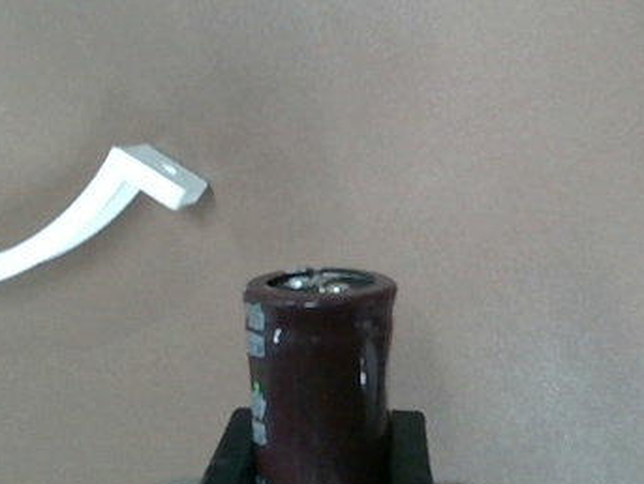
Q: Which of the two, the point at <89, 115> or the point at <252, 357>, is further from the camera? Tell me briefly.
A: The point at <89, 115> is deeper.
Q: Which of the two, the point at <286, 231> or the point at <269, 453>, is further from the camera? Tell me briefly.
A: The point at <286, 231> is deeper.
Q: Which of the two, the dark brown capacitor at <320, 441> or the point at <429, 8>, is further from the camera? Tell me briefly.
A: The point at <429, 8> is deeper.
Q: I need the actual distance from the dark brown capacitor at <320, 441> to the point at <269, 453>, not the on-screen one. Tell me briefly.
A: ~11 mm
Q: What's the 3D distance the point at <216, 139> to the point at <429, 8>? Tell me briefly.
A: It comes to 81 mm.
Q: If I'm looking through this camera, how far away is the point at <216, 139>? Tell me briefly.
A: Its depth is about 242 mm.
